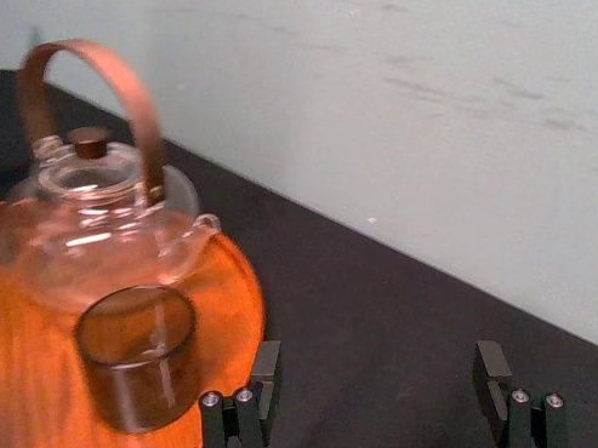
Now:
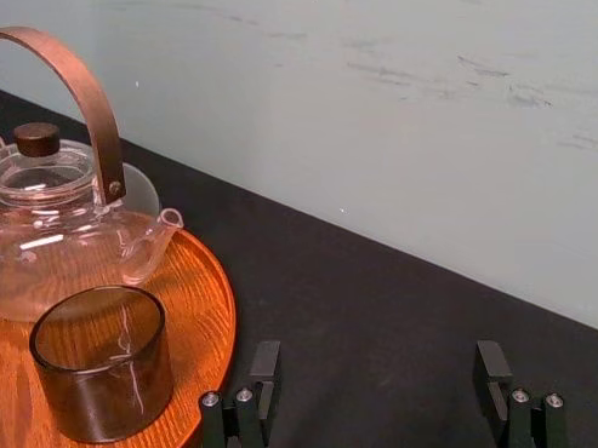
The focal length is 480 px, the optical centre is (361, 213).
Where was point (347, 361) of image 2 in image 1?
[367, 371]
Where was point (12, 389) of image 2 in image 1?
[56, 374]
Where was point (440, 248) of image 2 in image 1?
[467, 264]
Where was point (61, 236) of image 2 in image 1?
[105, 235]
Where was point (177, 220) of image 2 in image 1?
[213, 225]
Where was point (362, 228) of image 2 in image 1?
[390, 238]
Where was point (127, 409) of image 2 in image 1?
[157, 403]
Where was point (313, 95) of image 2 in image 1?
[350, 106]
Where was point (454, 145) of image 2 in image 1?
[485, 164]
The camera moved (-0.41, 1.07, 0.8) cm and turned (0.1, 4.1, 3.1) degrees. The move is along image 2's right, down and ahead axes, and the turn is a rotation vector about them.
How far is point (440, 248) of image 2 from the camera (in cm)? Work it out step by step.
In image 1: (467, 264)
Lens distortion: small
Corrected for the turn = (467, 264) rotated by (-0.1, -4.1, -3.1) degrees = (434, 259)
Disparity in y = 259 − 248 = 11 px
Pixels from centre = 259 − 213 = 46 px
Depth = (focal length × move down − pixels from centre × move ahead) / disparity = (480 × 1.07 − 46 × 0.8) / 11 = (513.6 − 36.8) / 11 = 476.8 / 11 = 43.3 cm
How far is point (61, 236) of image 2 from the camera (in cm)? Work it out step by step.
In image 1: (105, 235)
Lens distortion: small
Corrected for the turn = (105, 235) rotated by (-0.1, -4.1, -3.1) degrees = (61, 252)
Disparity in y = 252 − 236 = 16 px
Pixels from centre = 252 − 213 = 39 px
Depth = (focal length × move down − pixels from centre × move ahead) / disparity = (480 × 1.07 − 39 × 0.8) / 16 = (513.6 − 31.2) / 16 = 482.4 / 16 = 30.1 cm
